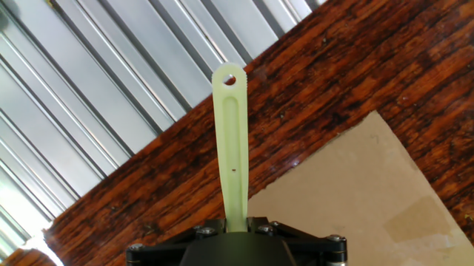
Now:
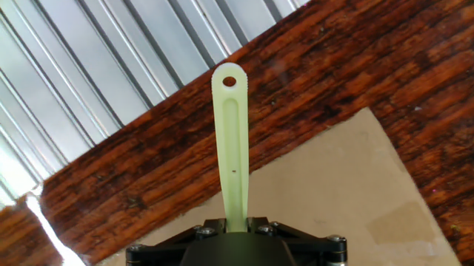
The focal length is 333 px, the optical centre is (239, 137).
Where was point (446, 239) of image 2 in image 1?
[461, 230]
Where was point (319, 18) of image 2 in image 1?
[321, 29]
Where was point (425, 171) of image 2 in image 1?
[435, 166]
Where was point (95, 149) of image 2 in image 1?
[106, 180]
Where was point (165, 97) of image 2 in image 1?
[174, 121]
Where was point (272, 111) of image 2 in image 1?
[282, 123]
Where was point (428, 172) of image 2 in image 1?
[438, 166]
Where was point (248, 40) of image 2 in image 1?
[252, 58]
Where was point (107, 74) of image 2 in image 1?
[111, 104]
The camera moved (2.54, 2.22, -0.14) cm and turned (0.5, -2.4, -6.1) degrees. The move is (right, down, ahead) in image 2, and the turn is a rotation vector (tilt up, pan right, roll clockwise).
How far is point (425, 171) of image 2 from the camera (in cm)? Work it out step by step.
Same point in image 1: (435, 166)
Lens distortion: small
With the camera's turn undone = (435, 166) rotated by (-0.5, 2.4, 6.1) degrees = (450, 192)
Disparity in x = 450 - 425 = 25 px
Pixels from centre = 450 - 239 = 211 px
Depth = (focal length × move right - pixels from centre × move ahead) / disparity = (333 × 2.54 - 211 × (-0.14)) / 25 = (845.82 - (-29.54)) / 25 = 875.36 / 25 = 35.0 cm
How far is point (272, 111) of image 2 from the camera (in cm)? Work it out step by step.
Same point in image 1: (282, 123)
Lens distortion: small
With the camera's turn undone = (282, 123) rotated by (-0.5, 2.4, 6.1) degrees = (297, 131)
Disparity in x = 297 - 272 = 25 px
Pixels from centre = 297 - 239 = 58 px
Depth = (focal length × move right - pixels from centre × move ahead) / disparity = (333 × 2.54 - 58 × (-0.14)) / 25 = (845.82 - (-8.12)) / 25 = 853.94 / 25 = 34.2 cm
